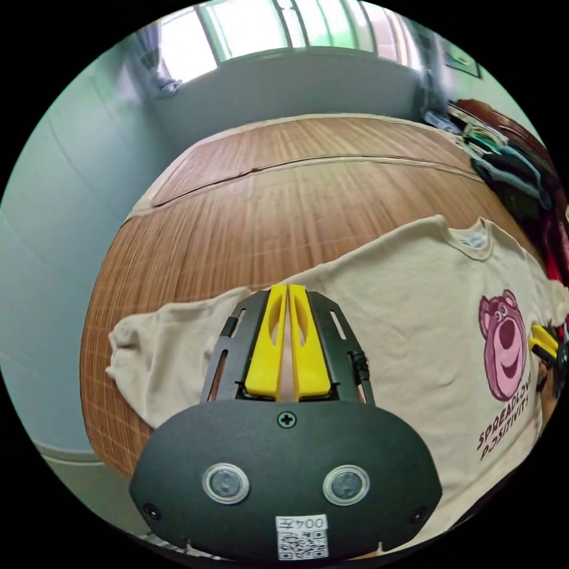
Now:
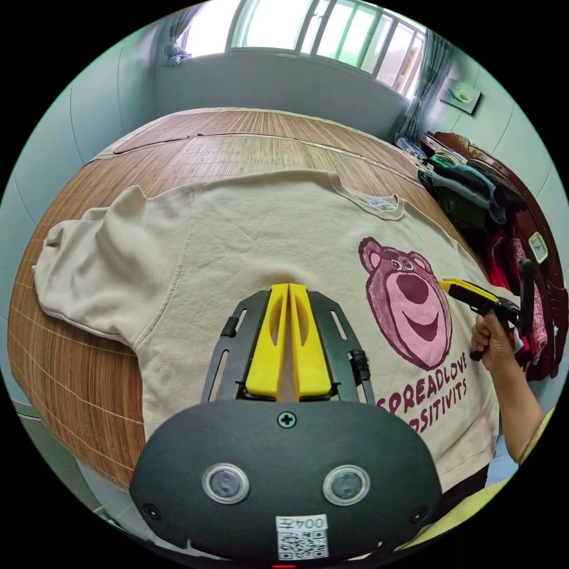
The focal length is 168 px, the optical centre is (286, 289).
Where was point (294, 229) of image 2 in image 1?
[437, 313]
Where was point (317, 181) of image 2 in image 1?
[432, 235]
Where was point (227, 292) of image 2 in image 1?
[403, 399]
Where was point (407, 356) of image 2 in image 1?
[499, 396]
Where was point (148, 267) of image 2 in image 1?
hidden
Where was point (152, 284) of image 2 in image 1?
hidden
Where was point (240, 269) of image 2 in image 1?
[409, 375]
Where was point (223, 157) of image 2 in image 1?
[315, 206]
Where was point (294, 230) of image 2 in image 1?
[437, 315]
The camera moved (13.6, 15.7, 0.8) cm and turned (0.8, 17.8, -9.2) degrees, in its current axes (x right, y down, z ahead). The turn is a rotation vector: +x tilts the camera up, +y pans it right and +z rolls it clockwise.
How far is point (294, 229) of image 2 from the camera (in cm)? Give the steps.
Same point in image 1: (437, 313)
Lens distortion: too large to triangulate
Depth ≈ 23.7 cm
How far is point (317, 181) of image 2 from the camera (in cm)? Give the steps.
Same point in image 1: (432, 235)
Lens distortion: too large to triangulate
Depth ≈ 30.3 cm
